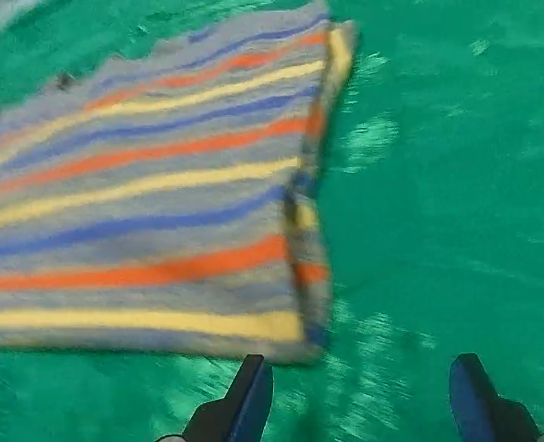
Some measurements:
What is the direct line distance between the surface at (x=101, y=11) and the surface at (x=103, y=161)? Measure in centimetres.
They're about 37.8 centimetres apart.
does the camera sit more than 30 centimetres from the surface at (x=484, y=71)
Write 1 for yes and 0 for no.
0
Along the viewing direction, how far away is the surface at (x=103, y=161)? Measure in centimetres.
The depth is 24.7 centimetres.
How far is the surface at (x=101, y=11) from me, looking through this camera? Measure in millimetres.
About 495 millimetres from the camera.
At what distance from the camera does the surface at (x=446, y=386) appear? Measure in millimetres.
128 millimetres, roughly.
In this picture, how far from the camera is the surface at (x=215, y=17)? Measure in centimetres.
It's about 35.1 centimetres away.
